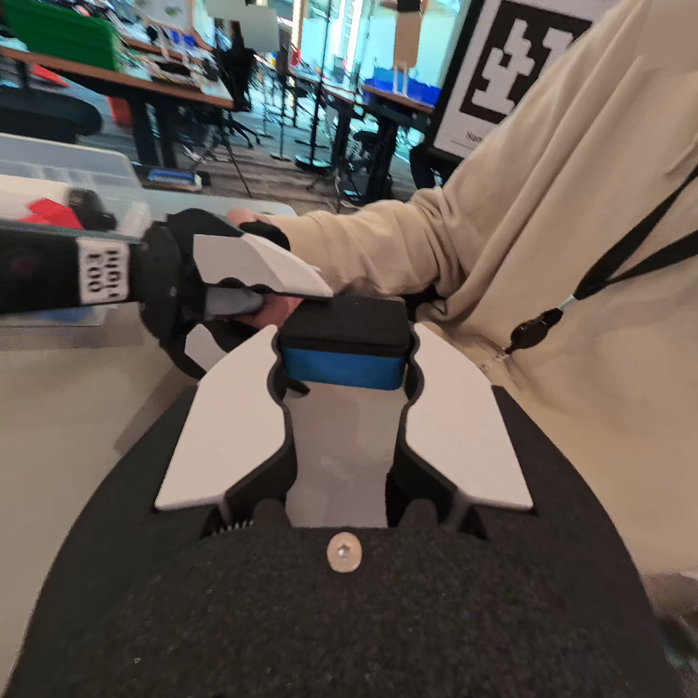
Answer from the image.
**Question:** Find the depth of the black-and-blue case at column 343, row 340. [feet]
**Answer:** 0.4 feet

**Question:** Find the depth of the surface at column 381, row 76. [feet]
**Answer:** 8.5 feet

**Question:** Find the depth of the surface at column 104, row 218. [feet]
**Answer:** 1.1 feet

**Question:** Find the depth of the surface at column 150, row 291. [feet]
**Answer:** 0.6 feet

**Question:** Find the depth of the surface at column 245, row 336. [feet]
**Answer:** 0.7 feet

**Question:** Find the depth of the surface at column 230, row 73. [feet]
**Answer:** 9.1 feet

